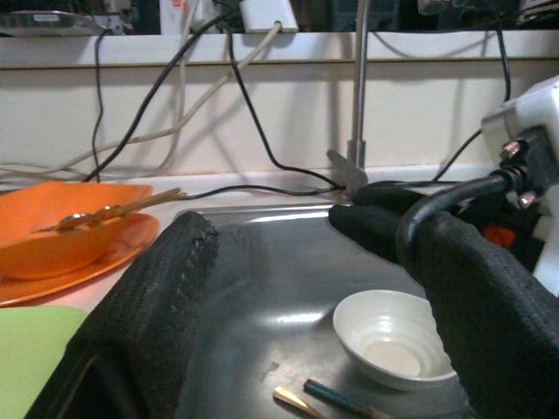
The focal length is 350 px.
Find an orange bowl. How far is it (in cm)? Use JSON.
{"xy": [31, 255], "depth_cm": 29.1}
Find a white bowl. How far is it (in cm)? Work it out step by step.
Pixel: (385, 327)
Endpoints: (372, 291), (409, 389)
Size in pixels = √((409 - 372)² + (389 - 291)²) = 105 px
Real size ≈ 14.1 cm
Depth = focal length × real size / size in pixels = 350 × 14.1 / 105 = 47.0 cm
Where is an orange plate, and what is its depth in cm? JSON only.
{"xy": [138, 235], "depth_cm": 39.3}
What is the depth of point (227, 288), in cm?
45.9
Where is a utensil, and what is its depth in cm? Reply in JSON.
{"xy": [284, 394], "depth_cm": 42.4}
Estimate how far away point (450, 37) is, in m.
0.499
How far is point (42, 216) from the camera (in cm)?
40.0
